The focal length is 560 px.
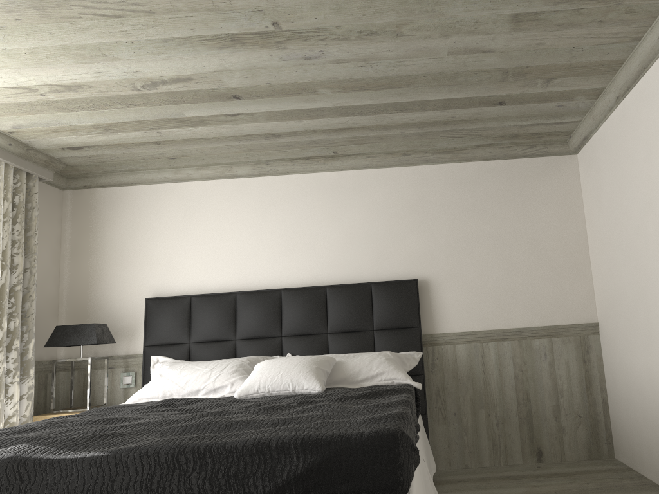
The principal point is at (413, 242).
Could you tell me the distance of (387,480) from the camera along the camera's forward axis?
6.61 feet

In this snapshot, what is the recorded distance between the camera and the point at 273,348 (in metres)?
4.82

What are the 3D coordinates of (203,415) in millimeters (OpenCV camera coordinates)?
(-1090, 894, 2915)

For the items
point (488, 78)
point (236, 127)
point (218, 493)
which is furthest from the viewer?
point (236, 127)

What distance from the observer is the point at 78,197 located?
5.22 m

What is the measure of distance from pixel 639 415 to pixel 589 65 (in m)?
2.54

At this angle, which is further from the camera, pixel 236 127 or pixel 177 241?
pixel 177 241

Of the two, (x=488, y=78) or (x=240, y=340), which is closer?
(x=488, y=78)

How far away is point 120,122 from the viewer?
405 centimetres

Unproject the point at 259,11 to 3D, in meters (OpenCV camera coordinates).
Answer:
(-0.78, -1.17, 2.84)

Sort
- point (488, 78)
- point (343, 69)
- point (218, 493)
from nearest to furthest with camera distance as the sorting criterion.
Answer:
point (218, 493)
point (343, 69)
point (488, 78)

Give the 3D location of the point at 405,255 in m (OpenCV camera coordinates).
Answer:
(-0.08, 0.11, 5.09)

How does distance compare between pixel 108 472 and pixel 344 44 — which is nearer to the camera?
pixel 108 472

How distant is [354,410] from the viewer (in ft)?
8.87

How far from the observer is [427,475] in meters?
3.28

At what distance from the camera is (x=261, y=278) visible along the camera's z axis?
16.6ft

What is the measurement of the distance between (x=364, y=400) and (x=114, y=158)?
318 centimetres

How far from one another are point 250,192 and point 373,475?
12.2 feet

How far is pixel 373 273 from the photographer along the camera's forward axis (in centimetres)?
507

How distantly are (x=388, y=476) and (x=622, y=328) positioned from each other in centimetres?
292

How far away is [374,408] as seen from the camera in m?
2.75

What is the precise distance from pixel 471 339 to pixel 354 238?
4.53 ft

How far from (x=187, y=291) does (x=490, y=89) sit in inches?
126
